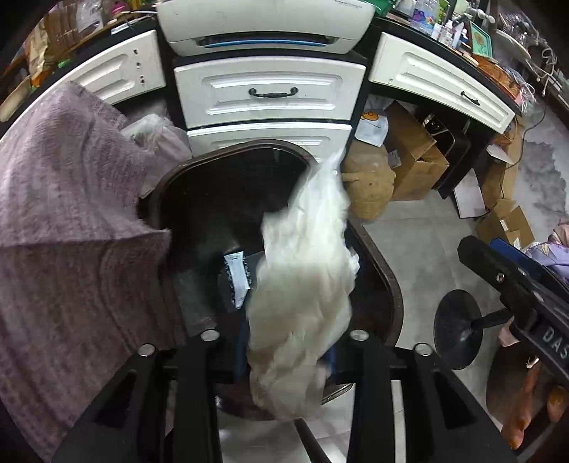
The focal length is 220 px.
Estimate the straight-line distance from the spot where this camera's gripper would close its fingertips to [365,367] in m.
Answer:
0.076

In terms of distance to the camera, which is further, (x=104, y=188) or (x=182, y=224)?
(x=182, y=224)

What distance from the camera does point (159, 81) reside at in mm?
318

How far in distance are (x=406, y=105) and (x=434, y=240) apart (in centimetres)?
70.2

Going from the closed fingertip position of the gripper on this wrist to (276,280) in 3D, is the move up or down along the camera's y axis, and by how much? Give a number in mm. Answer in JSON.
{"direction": "up", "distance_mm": 20}

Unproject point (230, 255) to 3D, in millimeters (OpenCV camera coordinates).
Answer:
(-120, 35, 467)

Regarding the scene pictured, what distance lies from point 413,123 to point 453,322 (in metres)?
0.864

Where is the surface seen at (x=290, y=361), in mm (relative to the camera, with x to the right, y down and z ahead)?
(2, 45, 72)

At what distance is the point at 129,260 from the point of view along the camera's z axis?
12.8 cm

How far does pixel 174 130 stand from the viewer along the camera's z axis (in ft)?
1.440

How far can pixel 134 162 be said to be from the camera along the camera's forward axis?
15.5 centimetres

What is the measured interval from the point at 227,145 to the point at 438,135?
948 mm

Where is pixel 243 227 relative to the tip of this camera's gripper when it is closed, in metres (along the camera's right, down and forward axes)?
(-0.082, -0.057, 0.287)

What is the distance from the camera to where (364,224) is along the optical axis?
2.886 ft

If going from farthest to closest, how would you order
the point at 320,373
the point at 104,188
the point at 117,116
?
the point at 117,116 > the point at 104,188 > the point at 320,373

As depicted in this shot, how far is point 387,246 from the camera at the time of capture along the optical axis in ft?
2.758

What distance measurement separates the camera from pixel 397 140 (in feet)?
2.560

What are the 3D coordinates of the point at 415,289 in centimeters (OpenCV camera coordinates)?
(53.2, 20.3, 76.1)

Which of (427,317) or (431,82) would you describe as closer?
(431,82)

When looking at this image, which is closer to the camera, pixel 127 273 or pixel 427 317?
pixel 127 273

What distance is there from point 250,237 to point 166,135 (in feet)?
1.090

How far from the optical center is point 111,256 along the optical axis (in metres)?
0.103

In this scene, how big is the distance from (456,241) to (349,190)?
69.9 centimetres

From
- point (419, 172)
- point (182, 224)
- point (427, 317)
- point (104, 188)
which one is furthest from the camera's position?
point (419, 172)

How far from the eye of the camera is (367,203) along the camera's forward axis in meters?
0.771

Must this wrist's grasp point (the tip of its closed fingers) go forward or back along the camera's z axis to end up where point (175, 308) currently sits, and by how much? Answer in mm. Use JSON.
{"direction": "forward", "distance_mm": 39}

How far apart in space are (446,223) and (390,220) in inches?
15.33
